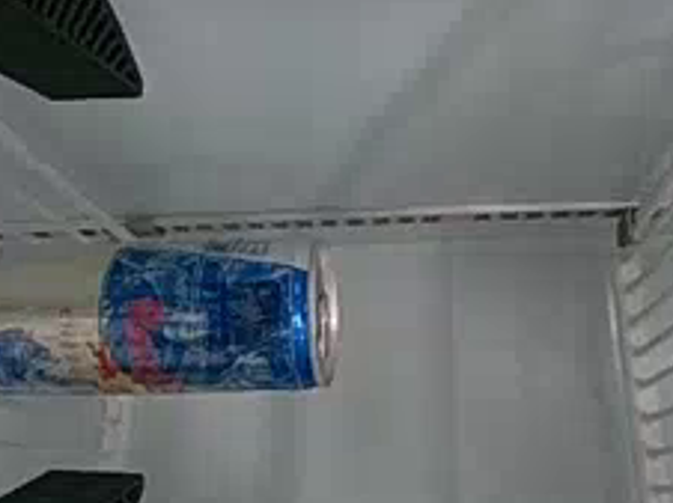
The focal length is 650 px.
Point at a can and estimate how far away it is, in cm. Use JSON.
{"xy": [138, 319], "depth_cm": 20.4}
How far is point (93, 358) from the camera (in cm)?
20.7
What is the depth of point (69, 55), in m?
0.14
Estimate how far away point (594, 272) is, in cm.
37.0
